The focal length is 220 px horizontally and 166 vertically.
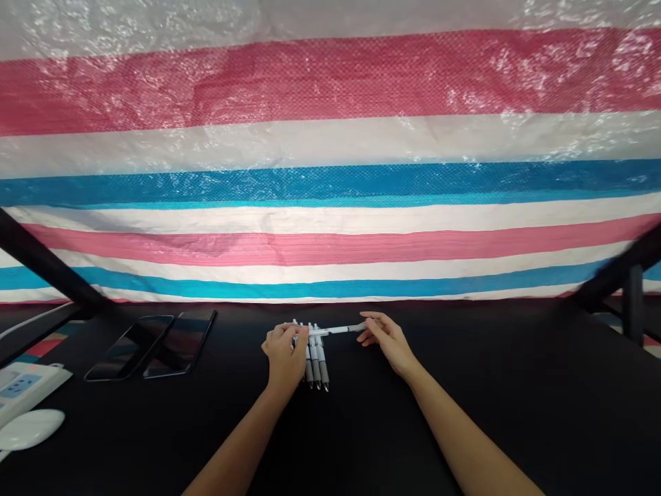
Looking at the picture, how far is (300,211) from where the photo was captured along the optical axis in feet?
1.031

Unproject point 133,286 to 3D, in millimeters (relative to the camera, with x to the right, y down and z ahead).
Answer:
(-420, 107, 460)

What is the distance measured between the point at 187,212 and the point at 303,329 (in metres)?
0.306

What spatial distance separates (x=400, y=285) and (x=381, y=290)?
4.1cm

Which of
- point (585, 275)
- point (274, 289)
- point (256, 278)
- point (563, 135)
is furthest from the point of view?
point (585, 275)

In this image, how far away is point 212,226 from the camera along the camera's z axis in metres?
0.344

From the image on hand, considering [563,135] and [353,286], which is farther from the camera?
[353,286]

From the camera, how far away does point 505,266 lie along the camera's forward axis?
396 millimetres

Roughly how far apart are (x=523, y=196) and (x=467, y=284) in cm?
23.6

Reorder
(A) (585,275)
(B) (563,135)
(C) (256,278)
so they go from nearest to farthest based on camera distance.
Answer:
(B) (563,135), (C) (256,278), (A) (585,275)

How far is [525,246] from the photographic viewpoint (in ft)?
1.184

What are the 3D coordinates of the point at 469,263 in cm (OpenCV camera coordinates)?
(24.0, 3.5, 37.4)

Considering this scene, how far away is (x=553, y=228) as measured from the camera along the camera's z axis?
0.339 metres

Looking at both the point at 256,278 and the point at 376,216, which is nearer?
the point at 376,216

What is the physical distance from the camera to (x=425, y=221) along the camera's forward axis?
1.034ft

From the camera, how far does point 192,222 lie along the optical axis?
1.124 ft

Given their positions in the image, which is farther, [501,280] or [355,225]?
[501,280]

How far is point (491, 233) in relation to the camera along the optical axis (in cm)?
33.4

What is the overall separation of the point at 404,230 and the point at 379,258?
0.074 meters

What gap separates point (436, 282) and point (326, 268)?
22.0cm

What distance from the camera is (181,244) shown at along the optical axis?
0.348 metres

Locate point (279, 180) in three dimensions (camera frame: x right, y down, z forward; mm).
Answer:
(-62, -107, 262)

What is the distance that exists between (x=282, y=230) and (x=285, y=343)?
240mm
